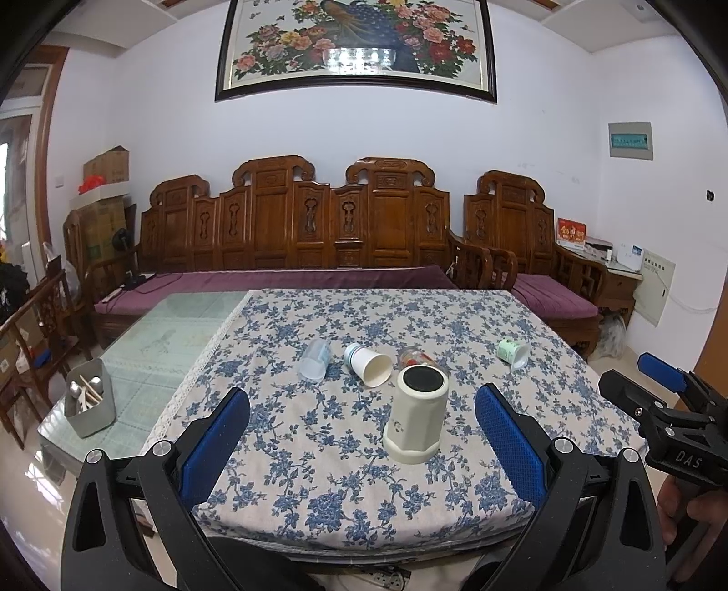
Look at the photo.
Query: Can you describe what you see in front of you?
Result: I see a living room where several cups and a cream-coloured container with a dark top sit on a table with a blue floral cloth, with carved wooden seating and a framed flower picture behind it.
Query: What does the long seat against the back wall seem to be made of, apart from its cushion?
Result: Carved brown wood
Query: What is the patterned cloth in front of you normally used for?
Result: Covering and protecting a table
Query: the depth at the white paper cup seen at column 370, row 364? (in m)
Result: ~0.51 meters
